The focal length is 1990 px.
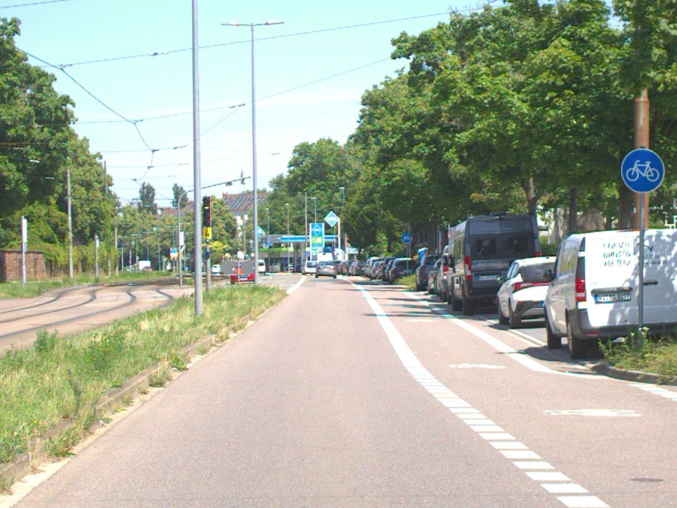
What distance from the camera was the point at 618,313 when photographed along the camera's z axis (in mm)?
29308

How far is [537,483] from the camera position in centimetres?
1349

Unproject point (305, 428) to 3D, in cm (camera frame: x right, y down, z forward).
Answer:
(-28, 150, 1718)

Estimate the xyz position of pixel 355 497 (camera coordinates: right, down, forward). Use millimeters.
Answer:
(103, 1527, 12509)

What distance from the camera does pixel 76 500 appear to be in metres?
12.4

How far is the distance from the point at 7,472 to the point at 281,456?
2.97 meters

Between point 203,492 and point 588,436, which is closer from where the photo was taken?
point 203,492

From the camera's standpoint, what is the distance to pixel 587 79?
46.6 meters

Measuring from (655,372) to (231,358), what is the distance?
6.35 metres

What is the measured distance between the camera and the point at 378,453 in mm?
15292

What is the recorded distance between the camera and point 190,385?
22741 millimetres

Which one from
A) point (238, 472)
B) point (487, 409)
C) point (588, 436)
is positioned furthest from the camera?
point (487, 409)

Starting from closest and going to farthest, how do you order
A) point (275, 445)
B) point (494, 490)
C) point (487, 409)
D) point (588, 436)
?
1. point (494, 490)
2. point (275, 445)
3. point (588, 436)
4. point (487, 409)

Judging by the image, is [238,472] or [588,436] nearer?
[238,472]

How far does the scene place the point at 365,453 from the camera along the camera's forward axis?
15.2 meters

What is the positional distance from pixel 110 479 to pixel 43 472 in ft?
1.52

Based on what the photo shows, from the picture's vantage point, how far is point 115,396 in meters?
18.7

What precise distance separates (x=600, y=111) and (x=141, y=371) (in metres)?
25.6

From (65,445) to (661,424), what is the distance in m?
5.95

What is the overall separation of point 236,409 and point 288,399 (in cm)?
153

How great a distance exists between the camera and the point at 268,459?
48.2ft

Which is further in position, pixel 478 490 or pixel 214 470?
pixel 214 470

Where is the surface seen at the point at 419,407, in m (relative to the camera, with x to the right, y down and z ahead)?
(0.81, 1.52, 19.80)
